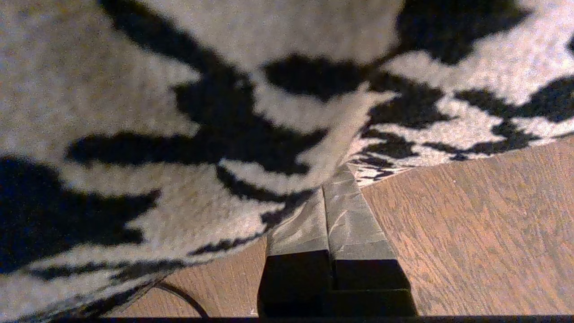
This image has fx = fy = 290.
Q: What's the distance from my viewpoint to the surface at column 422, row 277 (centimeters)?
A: 49.3
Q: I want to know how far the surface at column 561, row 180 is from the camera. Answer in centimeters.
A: 60.9
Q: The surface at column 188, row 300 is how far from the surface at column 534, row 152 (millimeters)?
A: 738
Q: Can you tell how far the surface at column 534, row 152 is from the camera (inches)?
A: 24.4
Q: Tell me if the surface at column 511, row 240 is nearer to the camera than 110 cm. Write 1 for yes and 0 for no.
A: 1
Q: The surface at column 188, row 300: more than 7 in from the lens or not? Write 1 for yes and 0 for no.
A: 1
